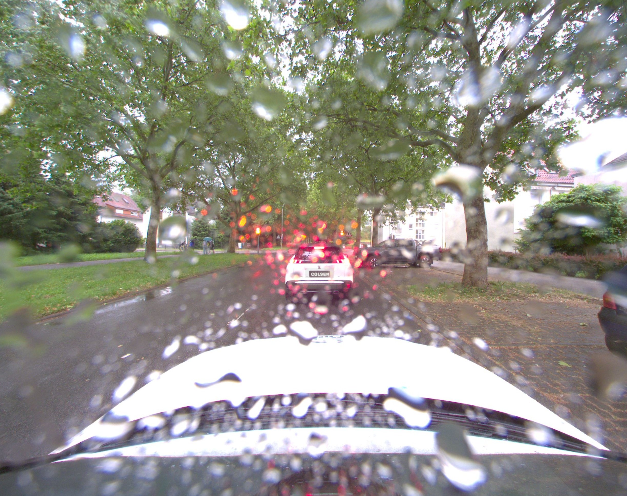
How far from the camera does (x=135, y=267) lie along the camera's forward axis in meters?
12.2

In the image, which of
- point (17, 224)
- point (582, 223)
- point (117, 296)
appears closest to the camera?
point (117, 296)

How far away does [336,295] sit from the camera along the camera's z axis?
19.9 feet

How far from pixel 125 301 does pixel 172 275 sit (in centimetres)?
358

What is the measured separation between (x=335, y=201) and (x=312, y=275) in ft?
100.0

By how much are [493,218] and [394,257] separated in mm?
15575

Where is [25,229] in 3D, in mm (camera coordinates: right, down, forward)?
(-23446, -1520, 20933)

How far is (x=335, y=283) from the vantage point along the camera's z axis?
6.01 meters

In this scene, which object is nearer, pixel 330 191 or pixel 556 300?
pixel 556 300

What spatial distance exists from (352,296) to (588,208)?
13873 mm

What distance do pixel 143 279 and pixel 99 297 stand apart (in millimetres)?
2865

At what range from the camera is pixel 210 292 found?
7817 millimetres

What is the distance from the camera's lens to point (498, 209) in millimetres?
22963

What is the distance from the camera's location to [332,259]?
20.2 ft

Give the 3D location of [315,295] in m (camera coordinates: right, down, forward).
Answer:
(0.05, 1.12, 6.02)

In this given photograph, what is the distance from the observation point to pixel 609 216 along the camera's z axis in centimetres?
1137

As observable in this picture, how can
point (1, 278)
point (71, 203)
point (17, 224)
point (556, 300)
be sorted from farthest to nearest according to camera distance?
1. point (71, 203)
2. point (17, 224)
3. point (1, 278)
4. point (556, 300)

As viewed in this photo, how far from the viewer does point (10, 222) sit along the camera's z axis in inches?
778

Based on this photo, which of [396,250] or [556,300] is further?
[396,250]

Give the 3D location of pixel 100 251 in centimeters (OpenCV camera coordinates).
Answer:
(-2326, 33, 2792)

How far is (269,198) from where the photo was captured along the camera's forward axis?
3122cm

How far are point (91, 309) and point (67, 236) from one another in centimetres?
2591
